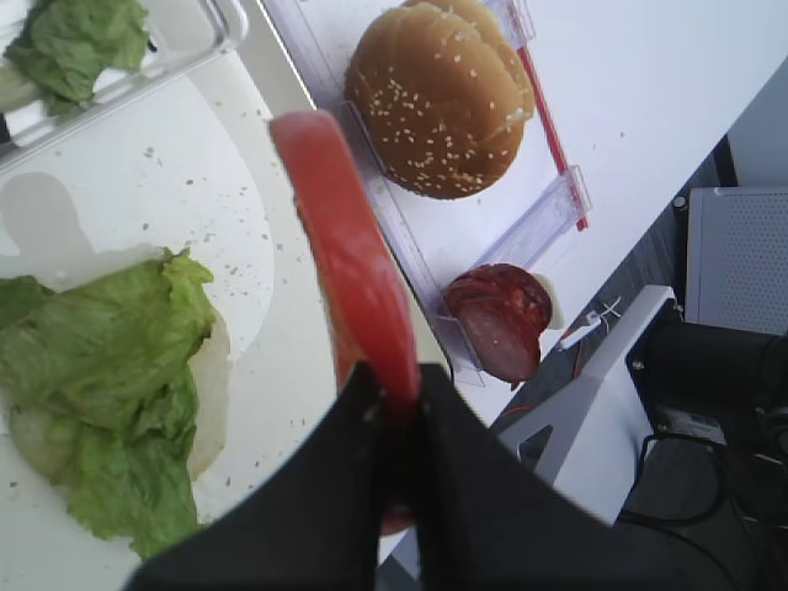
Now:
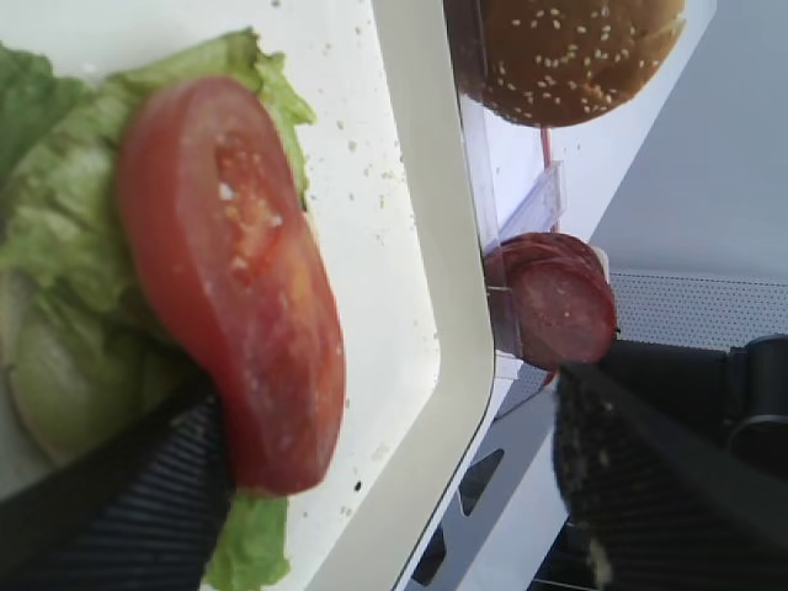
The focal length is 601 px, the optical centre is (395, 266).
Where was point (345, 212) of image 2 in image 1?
[280, 293]
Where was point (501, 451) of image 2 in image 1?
[550, 426]
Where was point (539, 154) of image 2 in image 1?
[550, 164]
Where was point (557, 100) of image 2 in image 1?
[438, 186]
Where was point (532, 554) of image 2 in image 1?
[601, 513]
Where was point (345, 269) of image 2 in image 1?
[286, 331]
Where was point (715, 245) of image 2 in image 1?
out of view
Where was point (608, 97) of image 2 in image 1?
[478, 180]
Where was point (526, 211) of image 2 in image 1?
[529, 223]
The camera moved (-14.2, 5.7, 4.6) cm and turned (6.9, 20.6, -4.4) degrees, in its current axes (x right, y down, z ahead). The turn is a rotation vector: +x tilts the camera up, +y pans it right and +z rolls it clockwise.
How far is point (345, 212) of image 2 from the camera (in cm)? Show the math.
Same point in image 1: (280, 293)
Lens distortion: small
Corrected for the turn = (280, 293) rotated by (-6.9, -20.6, 4.4) degrees = (19, 357)
Parallax in x = 19 - 345 = -326 px
Pixels from centre = 19 - 395 = -376 px
Depth = (focal length · move right - pixels from centre · move ahead) / parallax = (601 · (-14.2) - (-376) · 4.6) / (-326) = (-8534.2 - (-1729.6)) / (-326) = -6804.6 / (-326) = 20.9 cm
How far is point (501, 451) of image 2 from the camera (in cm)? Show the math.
Same point in image 1: (550, 426)
Lens distortion: small
Corrected for the turn = (550, 426) rotated by (-6.9, -20.6, 4.4) degrees = (316, 506)
Parallax in x = 316 - 501 = -185 px
Pixels from centre = 316 - 395 = -79 px
Depth = (focal length · move right - pixels from centre · move ahead) / parallax = (601 · (-14.2) - (-79) · 4.6) / (-185) = (-8534.2 - (-363.4)) / (-185) = -8170.8 / (-185) = 44.2 cm
